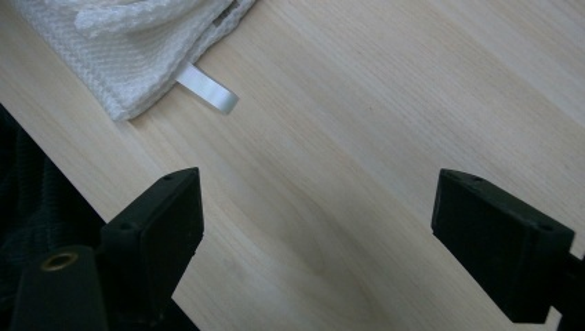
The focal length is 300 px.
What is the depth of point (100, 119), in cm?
15.8
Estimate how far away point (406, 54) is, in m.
0.14
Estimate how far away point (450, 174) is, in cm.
9.1
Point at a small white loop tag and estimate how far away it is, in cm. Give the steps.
Position in the image: (209, 90)
Edge pixels: (181, 70), (233, 107)
Apparent size = sqrt((233 - 181)^2 + (107 - 70)^2) = 64 px
Physical size: about 3.3 cm
Distance = focal length * physical size / apparent size = 300 * 3.3 / 64 = 15.5 cm
